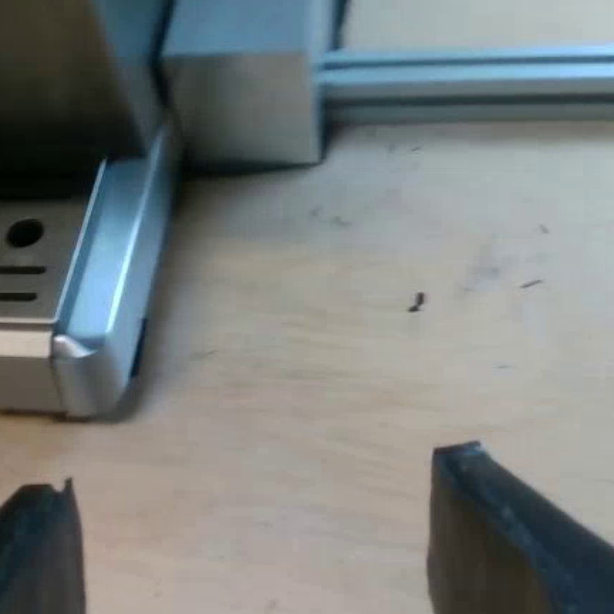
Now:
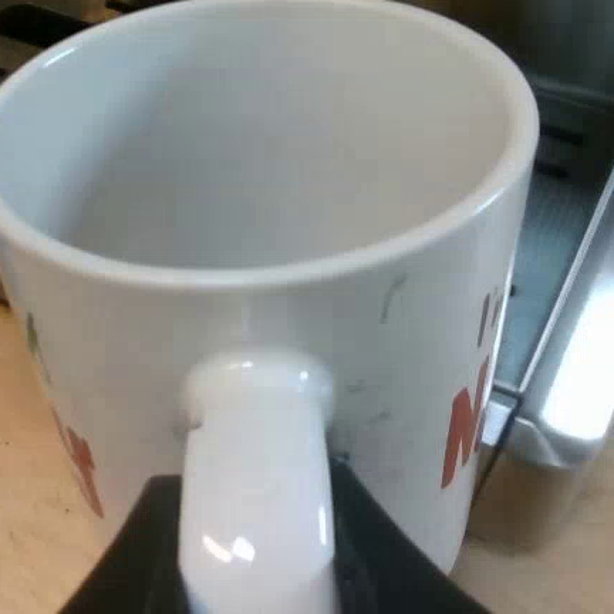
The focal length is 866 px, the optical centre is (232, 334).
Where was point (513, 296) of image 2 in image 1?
[42, 273]
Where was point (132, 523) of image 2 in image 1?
on the gripper
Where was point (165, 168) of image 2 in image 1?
out of view
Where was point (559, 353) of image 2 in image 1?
[75, 294]
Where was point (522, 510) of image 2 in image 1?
[83, 389]
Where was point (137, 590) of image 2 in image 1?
out of view
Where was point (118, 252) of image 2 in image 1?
out of view
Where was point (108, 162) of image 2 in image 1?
out of view
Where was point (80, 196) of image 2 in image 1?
out of view
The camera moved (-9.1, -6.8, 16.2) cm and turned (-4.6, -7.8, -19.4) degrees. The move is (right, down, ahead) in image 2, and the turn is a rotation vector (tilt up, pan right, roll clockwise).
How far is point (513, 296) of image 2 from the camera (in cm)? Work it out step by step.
Same point in image 1: (42, 273)
Lens distortion: small
Corrected for the turn = (42, 273) rotated by (4.6, 7.8, 19.4) degrees = (201, 166)
Parallax in x = 201 − 513 = -312 px
Pixels from centre = 201 − 232 = -31 px
Depth = (focal length × move right − pixels from centre × move ahead) / parallax = (866 × (-9.1) − (-31) × 16.2) / (-312) = (-7880.6 − (-502.2)) / (-312) = -7378.4 / (-312) = 23.6 cm
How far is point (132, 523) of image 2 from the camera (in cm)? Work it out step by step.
Same point in image 1: it moves with the camera, so can't triangulate
Estimated depth ≈ 9.2 cm
